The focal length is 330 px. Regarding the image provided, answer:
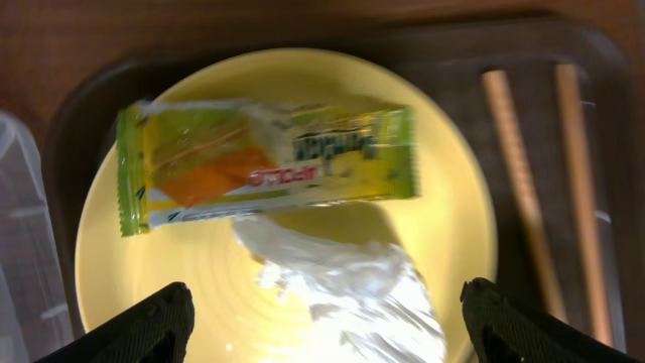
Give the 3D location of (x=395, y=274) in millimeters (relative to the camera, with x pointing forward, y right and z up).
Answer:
(163, 35, -46)

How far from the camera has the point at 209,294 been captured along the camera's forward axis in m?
0.156

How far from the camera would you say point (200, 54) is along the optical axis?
0.512 feet

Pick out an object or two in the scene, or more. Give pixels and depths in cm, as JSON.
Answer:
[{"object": "green-and-orange snack wrapper", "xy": [268, 165], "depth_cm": 14.8}, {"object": "plate", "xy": [202, 272], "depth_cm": 15.5}]

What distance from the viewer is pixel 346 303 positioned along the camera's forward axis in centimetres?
16.0

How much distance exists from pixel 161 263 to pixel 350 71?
12.4 cm

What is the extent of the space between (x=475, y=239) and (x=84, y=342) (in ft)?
0.526

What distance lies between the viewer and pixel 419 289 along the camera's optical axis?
0.163 meters

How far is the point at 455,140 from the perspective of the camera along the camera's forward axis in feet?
0.516

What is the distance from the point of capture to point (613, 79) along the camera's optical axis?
0.193m

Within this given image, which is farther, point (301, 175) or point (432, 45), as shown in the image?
point (432, 45)

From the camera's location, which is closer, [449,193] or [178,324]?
[178,324]

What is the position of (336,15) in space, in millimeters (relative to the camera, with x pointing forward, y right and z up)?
(167, 6, 85)

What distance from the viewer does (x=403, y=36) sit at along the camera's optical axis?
0.555ft

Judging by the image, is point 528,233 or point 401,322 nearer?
point 401,322

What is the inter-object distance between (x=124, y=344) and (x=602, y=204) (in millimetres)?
245

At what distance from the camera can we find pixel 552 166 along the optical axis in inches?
7.40

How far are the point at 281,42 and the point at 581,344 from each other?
0.159 m
